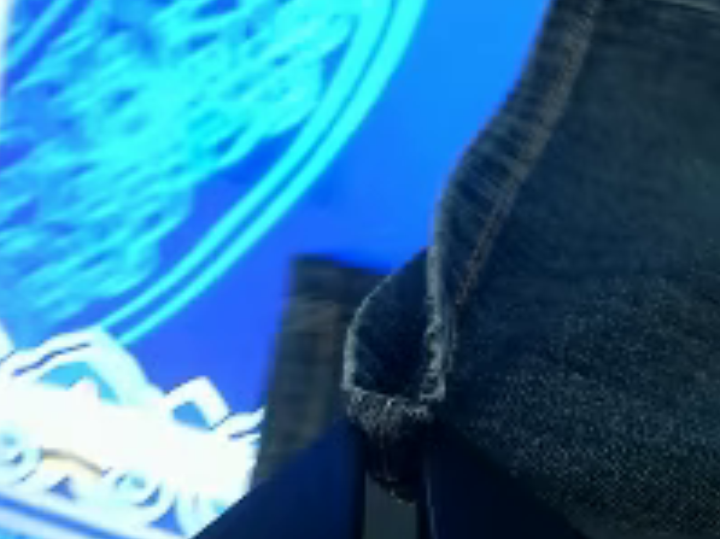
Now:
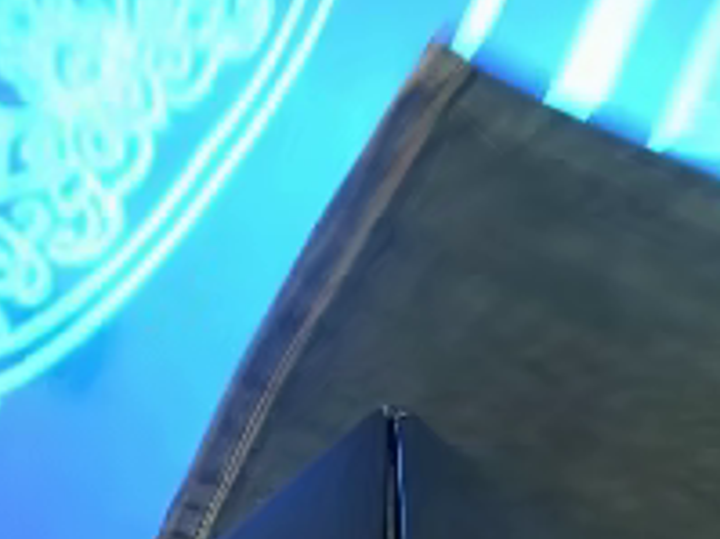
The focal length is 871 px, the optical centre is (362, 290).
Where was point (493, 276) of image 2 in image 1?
out of view
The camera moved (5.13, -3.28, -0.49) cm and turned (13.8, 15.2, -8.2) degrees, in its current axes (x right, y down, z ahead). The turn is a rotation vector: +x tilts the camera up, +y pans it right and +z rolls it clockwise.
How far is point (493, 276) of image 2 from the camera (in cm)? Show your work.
In image 1: out of view, so can't triangulate
Depth by eye ≈ 32.9 cm
